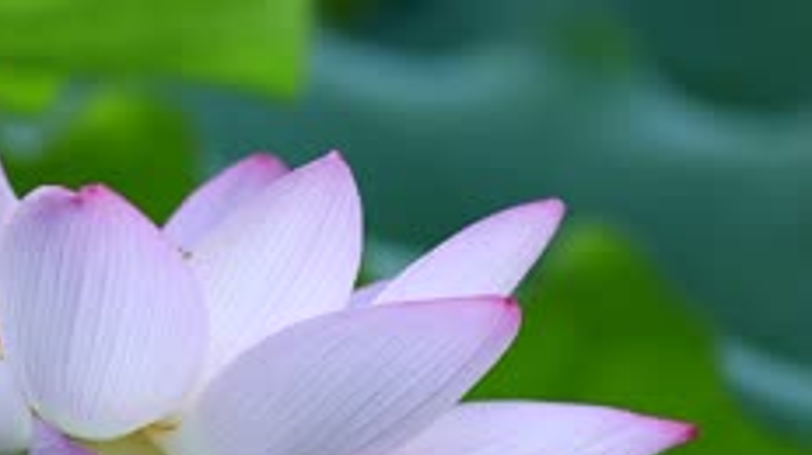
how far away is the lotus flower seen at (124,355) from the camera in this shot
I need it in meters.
0.956
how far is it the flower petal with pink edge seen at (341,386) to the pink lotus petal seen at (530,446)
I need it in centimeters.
7.1
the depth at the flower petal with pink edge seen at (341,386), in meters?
0.946
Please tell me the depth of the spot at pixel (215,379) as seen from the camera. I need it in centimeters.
96.6
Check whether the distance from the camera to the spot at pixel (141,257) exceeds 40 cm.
yes
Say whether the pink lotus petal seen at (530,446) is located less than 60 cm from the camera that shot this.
no
